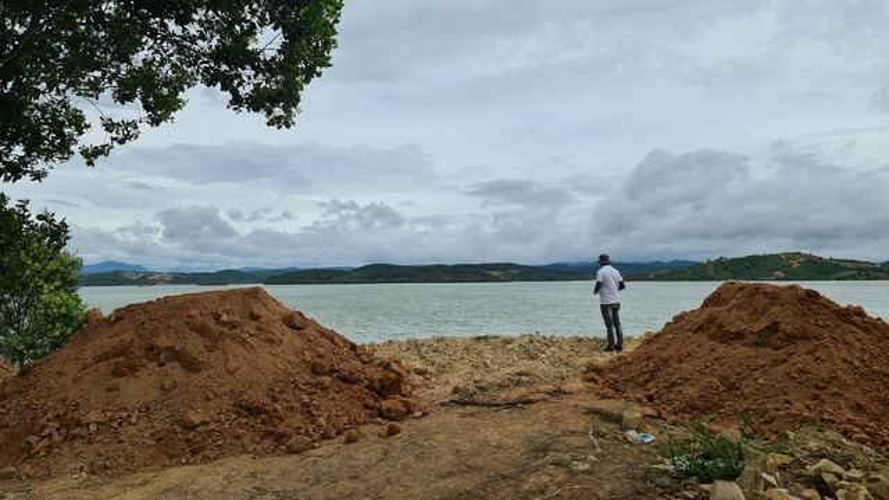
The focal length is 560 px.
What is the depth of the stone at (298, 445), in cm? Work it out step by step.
Edge pixels: (284, 446), (312, 442)
True size ~ 38.3 cm
Apparent size = sqrt((312 - 284)**2 + (446 - 442)**2) = 28 px
Depth = focal length * true size / apparent size = 560 * 38.3 / 28 = 766.0 cm
